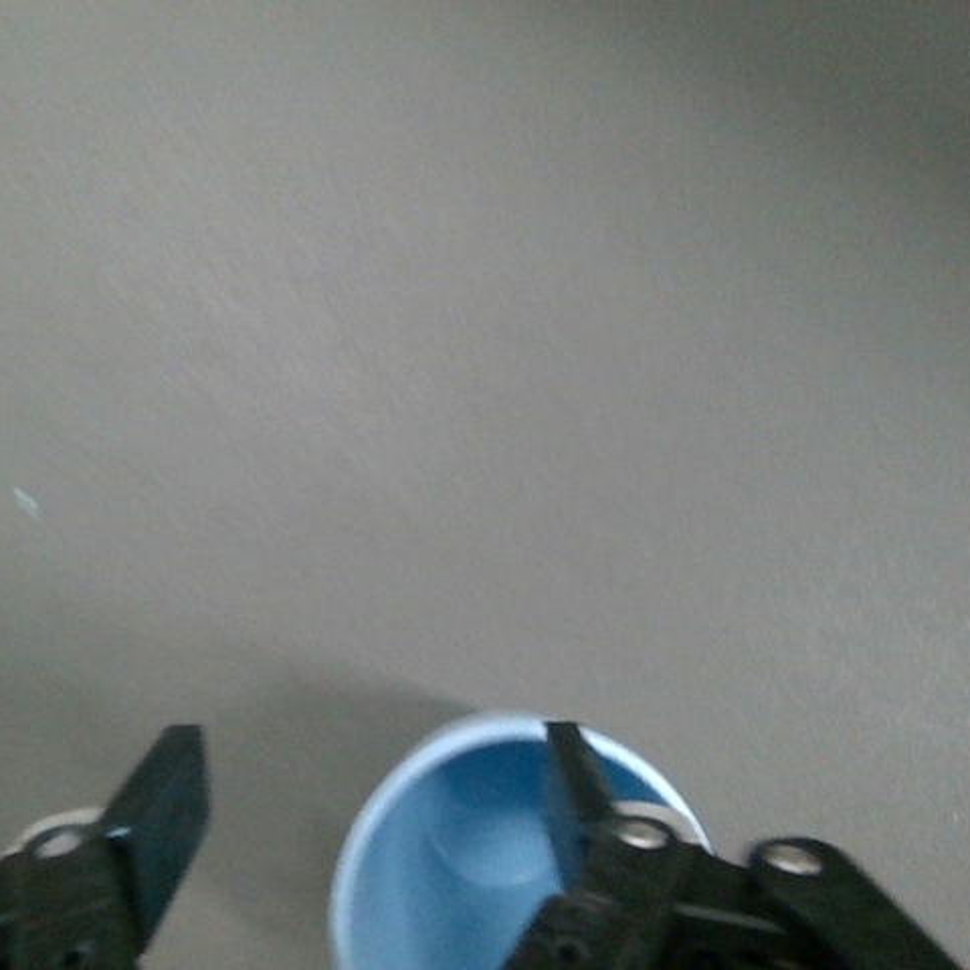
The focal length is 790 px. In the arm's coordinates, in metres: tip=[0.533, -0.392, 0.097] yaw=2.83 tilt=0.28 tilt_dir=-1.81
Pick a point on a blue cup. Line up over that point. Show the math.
Blue cup: pixel (459, 871)
Spot straight below the gripper: (402, 735)
Offset right in the image ≈ 0.018 m
Offset up in the image ≈ -0.039 m
Image right, in the arm's axes = (cos(yaw), sin(yaw)) = (cos(2.83), sin(2.83)) = (-0.952, 0.307)
Image up, in the arm's axes = (-sin(yaw), cos(yaw)) = (-0.307, -0.952)
Move = offset right * image right + offset up * image up = 0.018 * (-0.952, 0.307) + (-0.039) * (-0.307, -0.952) = (-0.005, 0.043) m
Target = tip + move = (0.533, -0.392) + (-0.005, 0.043) = (0.528, -0.349) m
Distance to move = sqrt((-0.005)^2 + 0.043^2) = 0.043 m
Lined up already (within 0.02 m)? 0.043 >= 0.02, so no
